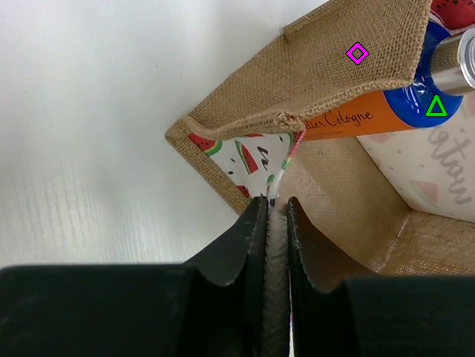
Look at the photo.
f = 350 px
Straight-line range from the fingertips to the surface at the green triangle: 3.7 inches.
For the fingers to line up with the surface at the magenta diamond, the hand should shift 1.6 inches to the right.
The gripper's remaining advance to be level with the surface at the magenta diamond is 3.0 inches.
